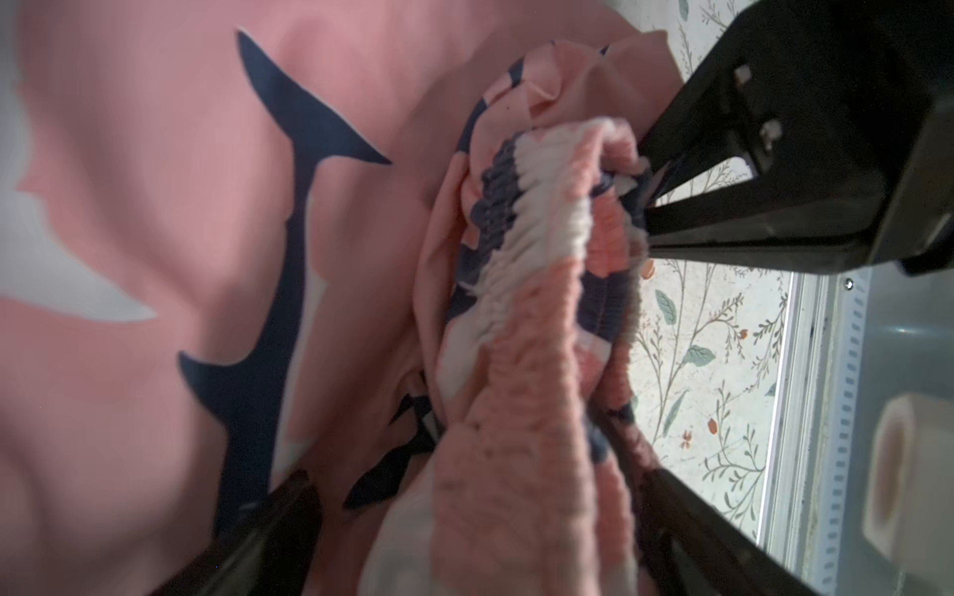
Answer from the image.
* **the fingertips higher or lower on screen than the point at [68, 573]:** higher
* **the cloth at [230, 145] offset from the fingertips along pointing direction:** 3.3 cm
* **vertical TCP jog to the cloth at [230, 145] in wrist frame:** up by 8.1 cm
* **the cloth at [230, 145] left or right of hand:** left
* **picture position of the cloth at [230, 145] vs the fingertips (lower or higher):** higher
